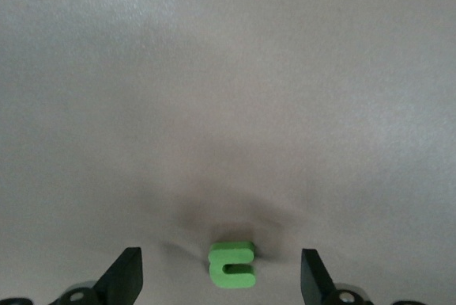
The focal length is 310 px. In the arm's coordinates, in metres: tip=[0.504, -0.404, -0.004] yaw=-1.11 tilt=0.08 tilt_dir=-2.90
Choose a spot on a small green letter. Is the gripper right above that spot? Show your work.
Small green letter: at (231, 264)
Going straight down, the gripper lands at: (221, 269)
Gap right in the picture ≈ 0.006 m
Gap up in the picture ≈ 0.000 m
Picture right, in the arm's axes = (cos(yaw), sin(yaw)) = (cos(-1.11), sin(-1.11)) = (0.445, -0.896)
Picture up, in the arm's axes = (-sin(yaw), cos(yaw)) = (0.896, 0.445)
Move = gap right · picture right + gap up · picture up = 0.006 · (0.445, -0.896) + 0.000 · (0.896, 0.445) = (0.003, -0.005) m
New position = tip + move = (0.504, -0.404) + (0.003, -0.005) = (0.507, -0.409) m
Distance to move = √(0.003² + (-0.005)²) = 0.006 m
Lined up (within 0.02 m)? 0.006 < 0.02, so yes
